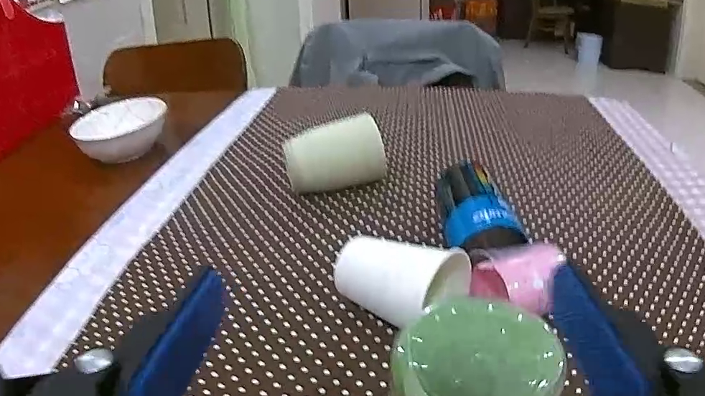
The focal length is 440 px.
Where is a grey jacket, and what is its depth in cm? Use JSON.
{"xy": [397, 52], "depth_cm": 104.9}
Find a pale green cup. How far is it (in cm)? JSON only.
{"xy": [336, 153], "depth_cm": 47.7}
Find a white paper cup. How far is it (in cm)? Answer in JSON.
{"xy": [400, 278], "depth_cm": 29.1}
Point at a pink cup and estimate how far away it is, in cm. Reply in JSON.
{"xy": [519, 275], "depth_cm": 29.2}
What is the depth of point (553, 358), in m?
0.147
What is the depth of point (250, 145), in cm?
62.5
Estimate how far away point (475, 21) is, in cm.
469.2
